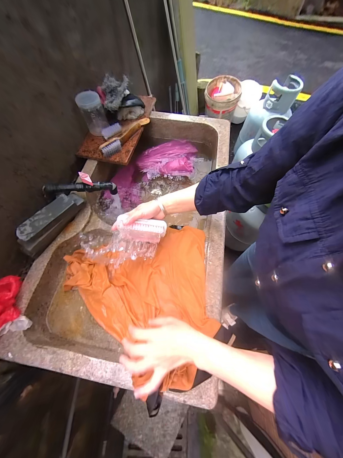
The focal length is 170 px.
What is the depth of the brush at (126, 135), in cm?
65.0
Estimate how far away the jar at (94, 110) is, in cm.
63.2
